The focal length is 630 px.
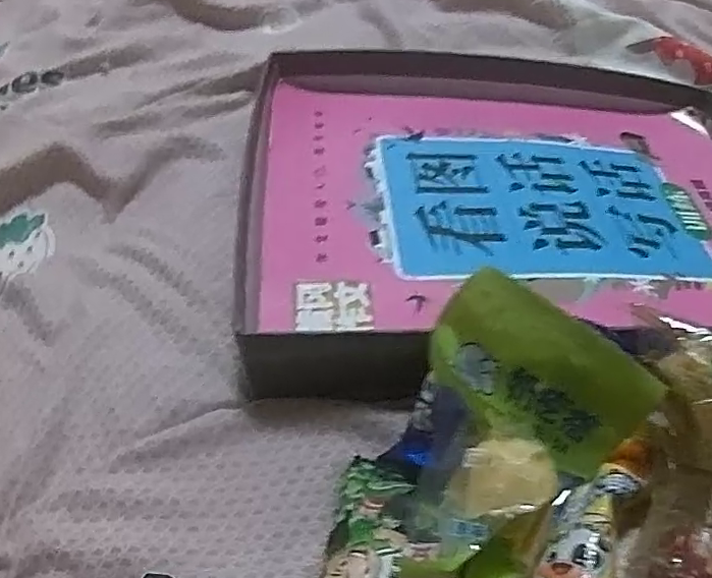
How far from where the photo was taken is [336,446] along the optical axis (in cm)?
20.9

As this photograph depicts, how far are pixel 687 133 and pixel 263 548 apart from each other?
14.50 inches

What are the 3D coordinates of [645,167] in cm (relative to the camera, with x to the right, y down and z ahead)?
(16.9, -7.9, 34.5)

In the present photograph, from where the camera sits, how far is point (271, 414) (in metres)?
0.216

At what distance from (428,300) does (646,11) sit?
42.8 cm

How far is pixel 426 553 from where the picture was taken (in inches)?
6.54

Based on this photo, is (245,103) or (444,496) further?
(245,103)

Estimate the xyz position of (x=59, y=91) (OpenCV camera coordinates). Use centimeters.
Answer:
(-19.1, -13.2, 35.9)

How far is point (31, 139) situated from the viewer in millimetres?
313

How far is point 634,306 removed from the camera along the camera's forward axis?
0.259m

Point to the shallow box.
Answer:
(255, 277)

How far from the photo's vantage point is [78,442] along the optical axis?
201mm

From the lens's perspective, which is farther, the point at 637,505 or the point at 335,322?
the point at 335,322

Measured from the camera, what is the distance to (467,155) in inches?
13.22

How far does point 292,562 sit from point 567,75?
339 millimetres

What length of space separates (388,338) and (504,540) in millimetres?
75

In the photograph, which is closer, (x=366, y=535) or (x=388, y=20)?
(x=366, y=535)

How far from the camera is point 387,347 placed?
0.207 metres
